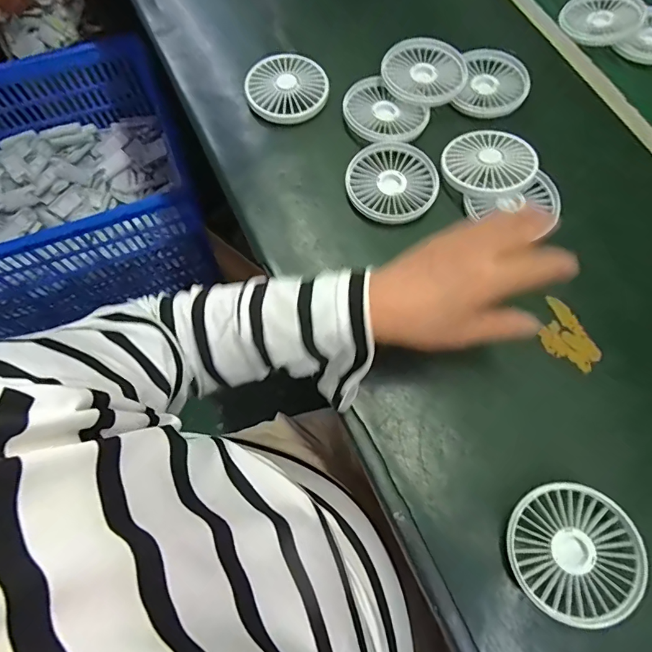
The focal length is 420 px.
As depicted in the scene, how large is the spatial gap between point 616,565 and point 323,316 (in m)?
0.27

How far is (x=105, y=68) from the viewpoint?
0.99 meters

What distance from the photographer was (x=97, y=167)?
105.5 cm

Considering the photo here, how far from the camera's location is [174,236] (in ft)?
3.06

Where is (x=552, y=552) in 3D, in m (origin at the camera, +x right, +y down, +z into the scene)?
(0.162, 0.162, 0.303)

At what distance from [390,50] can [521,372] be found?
14.37 inches

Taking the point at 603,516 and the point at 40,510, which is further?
the point at 603,516

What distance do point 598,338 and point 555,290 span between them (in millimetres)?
56

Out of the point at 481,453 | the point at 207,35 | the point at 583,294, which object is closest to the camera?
the point at 481,453

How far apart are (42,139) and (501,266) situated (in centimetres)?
116.1

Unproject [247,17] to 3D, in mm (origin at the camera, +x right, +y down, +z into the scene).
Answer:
(-94, -370, 506)

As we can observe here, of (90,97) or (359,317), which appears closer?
(359,317)

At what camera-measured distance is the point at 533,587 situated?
0.30 metres

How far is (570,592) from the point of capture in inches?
11.59

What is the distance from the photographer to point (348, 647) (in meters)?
0.23

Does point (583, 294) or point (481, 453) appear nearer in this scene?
point (481, 453)

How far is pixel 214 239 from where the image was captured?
3.161 feet

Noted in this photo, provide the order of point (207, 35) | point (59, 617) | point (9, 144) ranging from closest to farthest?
point (59, 617) < point (207, 35) < point (9, 144)

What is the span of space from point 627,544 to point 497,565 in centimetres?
9.0

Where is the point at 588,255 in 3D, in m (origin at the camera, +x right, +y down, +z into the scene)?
(0.249, -0.067, 0.401)

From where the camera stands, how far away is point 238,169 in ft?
1.45

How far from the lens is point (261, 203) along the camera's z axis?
42.6 centimetres

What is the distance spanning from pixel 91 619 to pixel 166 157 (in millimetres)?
1128
